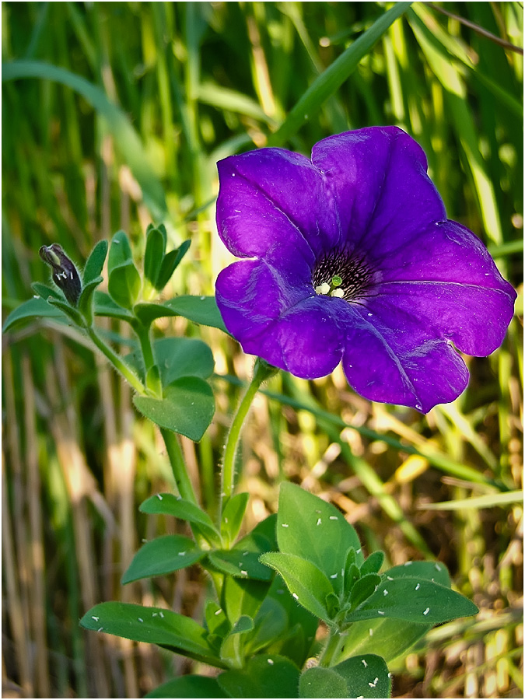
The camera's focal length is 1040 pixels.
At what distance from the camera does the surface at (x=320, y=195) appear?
Estimated at 21.1 centimetres.
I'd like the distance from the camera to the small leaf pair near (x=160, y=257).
About 22.8 centimetres.
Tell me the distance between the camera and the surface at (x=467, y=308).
About 20.8 centimetres from the camera.
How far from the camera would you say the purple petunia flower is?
It's 22.2 centimetres away.
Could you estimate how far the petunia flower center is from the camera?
I'd estimate 22.2 centimetres.
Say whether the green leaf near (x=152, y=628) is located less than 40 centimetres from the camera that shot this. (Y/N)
Y.
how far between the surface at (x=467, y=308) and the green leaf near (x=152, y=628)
About 9.4 centimetres.
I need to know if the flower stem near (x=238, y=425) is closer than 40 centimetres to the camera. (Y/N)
Y.
